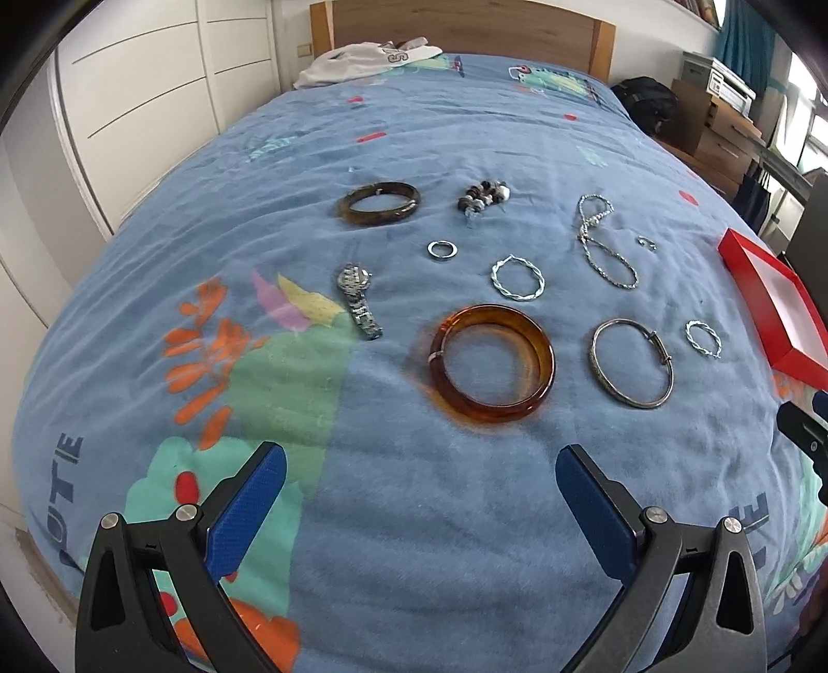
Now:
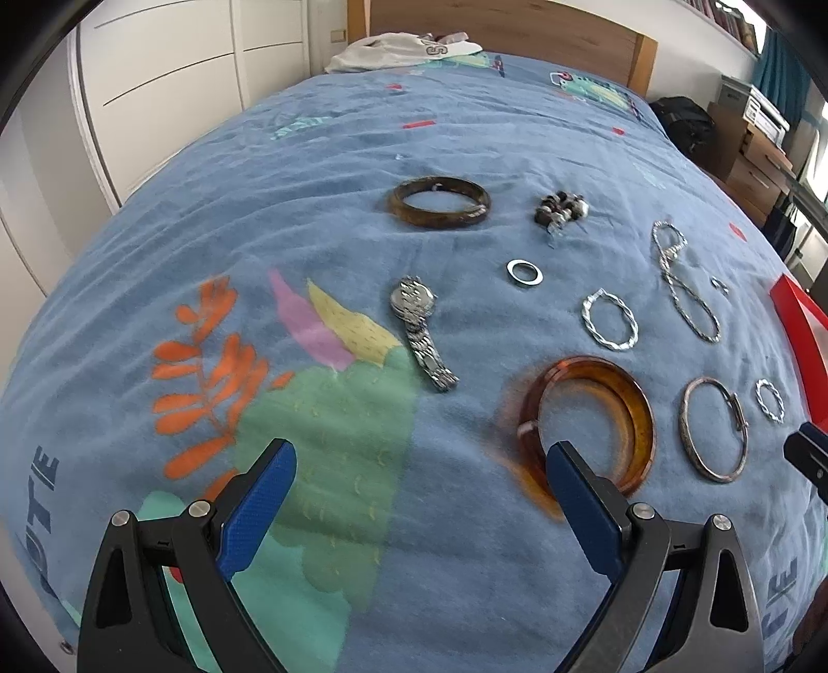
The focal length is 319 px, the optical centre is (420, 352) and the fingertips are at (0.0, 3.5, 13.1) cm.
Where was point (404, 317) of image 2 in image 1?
[346, 291]
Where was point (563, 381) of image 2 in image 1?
[469, 326]
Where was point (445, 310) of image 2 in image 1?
[378, 284]
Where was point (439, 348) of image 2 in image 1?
[372, 310]
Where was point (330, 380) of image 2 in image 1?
[293, 338]
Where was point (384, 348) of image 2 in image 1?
[332, 314]
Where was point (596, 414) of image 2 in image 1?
[500, 349]
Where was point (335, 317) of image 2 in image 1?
[298, 297]
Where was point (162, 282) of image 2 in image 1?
[166, 288]
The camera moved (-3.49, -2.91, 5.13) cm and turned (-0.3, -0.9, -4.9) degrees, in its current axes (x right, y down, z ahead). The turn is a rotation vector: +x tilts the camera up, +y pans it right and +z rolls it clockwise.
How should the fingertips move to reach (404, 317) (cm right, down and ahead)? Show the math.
Match in image 1: (346, 291)
Lens distortion: small
With the camera's turn undone = (346, 291) rotated by (0.3, 0.9, 4.9) degrees = (357, 284)
Parallax in x = 357 - 404 = -47 px
Pixels from centre = 357 - 420 = -63 px
Depth = (focal length * move right - pixels from centre * move ahead) / parallax = (319 * (-3.49) - (-63) * 5.13) / (-47) = (-1113.31 - (-323.19)) / (-47) = -790.12 / (-47) = 16.8 cm
Right of the camera = (x - centre x) * depth / focal length = (404 - 420) * 16.8 / 319 = -0.8 cm
Down from the camera = (y - centre y) * depth / focal length = (317 - 352) * 16.8 / 319 = -1.8 cm
Offset = (right, down, depth) - fingertips = (-0.8, -1.8, 16.8) - (0.0, 3.5, 13.1) = (-0.8, -5.3, 3.7) cm
Would the fingertips close on that exact spot? no
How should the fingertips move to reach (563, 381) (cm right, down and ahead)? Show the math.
Match in image 1: (469, 326)
Lens distortion: too large to triangulate
Depth by eye: about 14.6 cm
Right of the camera: about 7.1 cm
Down from the camera: about 1.4 cm
Offset = (right, down, depth) - fingertips = (7.1, 1.4, 14.6) - (0.0, 3.5, 13.1) = (7.1, -2.1, 1.5) cm
Would the fingertips close on that exact spot? no
